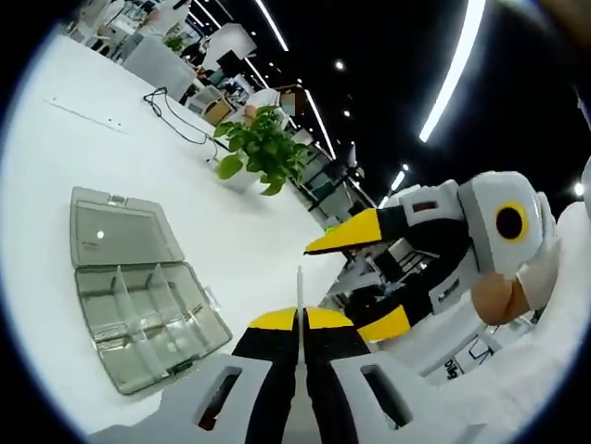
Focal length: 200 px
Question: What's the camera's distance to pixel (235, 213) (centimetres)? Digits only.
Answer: 56.2

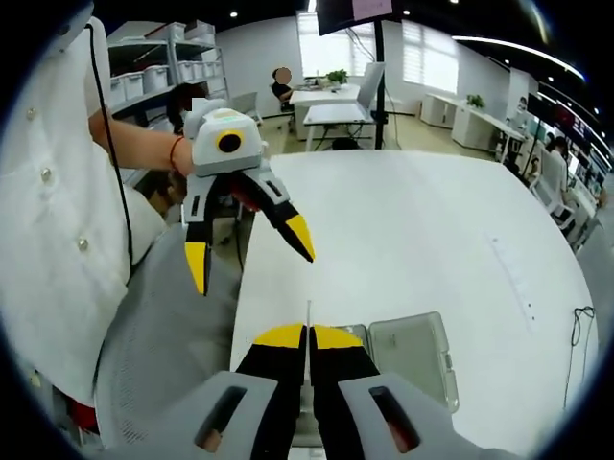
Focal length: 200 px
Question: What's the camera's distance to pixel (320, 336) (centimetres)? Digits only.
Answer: 9.4

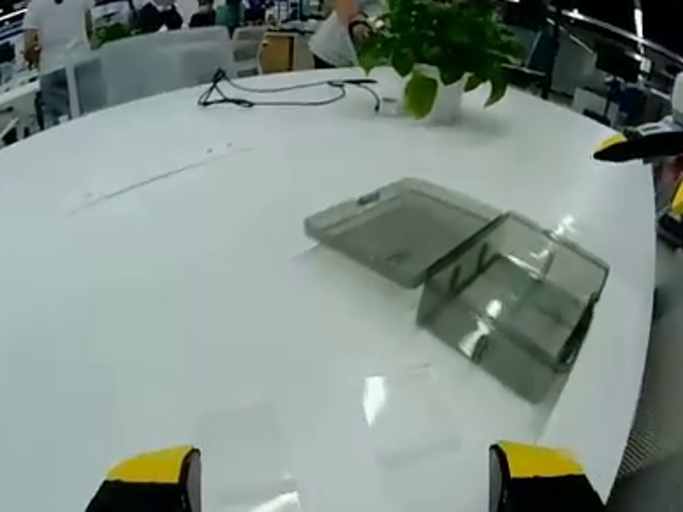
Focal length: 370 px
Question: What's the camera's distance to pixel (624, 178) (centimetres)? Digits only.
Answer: 69.4

